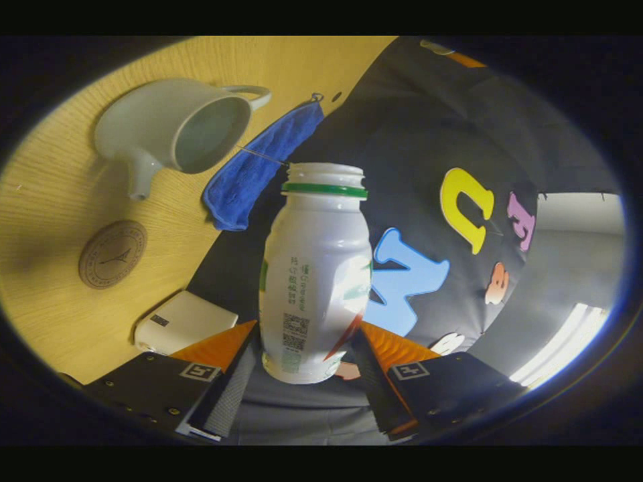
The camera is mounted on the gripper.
farther from viewpoint the point at (349, 318) vs the point at (423, 378) ... the point at (349, 318)
farther from viewpoint the point at (303, 264) vs the point at (344, 343) ... the point at (344, 343)
the point at (350, 188) camera distance ... 91mm
the point at (355, 225) distance from lens ... 96mm
camera depth of the point at (367, 267) ... 101mm
